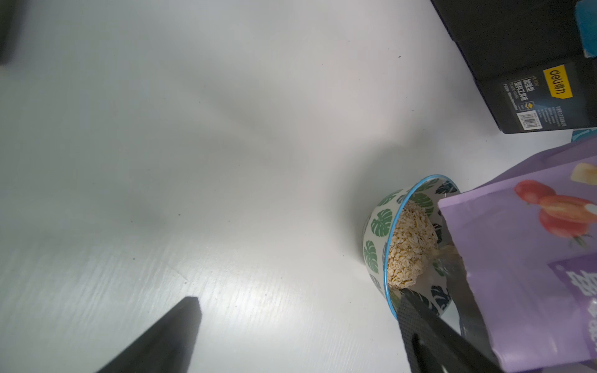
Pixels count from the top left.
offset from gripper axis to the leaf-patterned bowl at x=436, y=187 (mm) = right: 119, up: 6
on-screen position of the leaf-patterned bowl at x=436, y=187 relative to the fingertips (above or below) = above
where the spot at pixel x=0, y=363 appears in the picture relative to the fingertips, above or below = below
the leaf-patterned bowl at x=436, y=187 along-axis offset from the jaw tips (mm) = 96
